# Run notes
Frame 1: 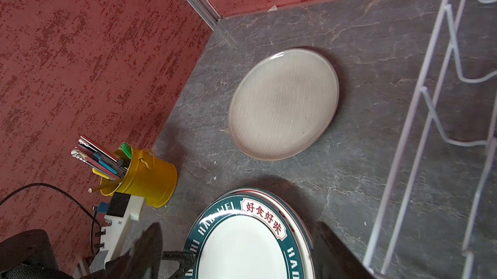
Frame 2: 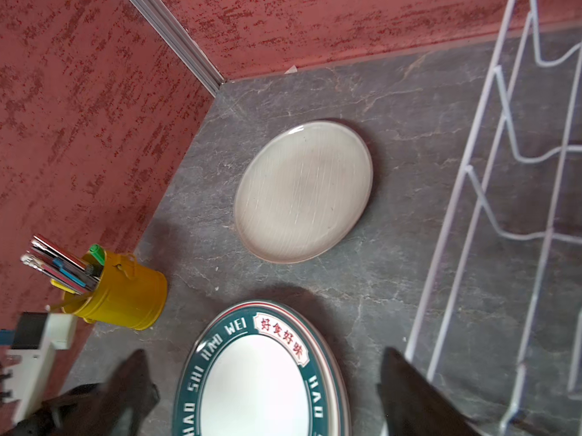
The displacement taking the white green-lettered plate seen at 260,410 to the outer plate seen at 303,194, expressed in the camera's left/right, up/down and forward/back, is 2.3 in right, 8.6 in up and 3.6 in forward.
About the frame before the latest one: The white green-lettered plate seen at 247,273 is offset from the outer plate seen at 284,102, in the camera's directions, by 2.8 in left, 8.8 in down and 3.6 in back.
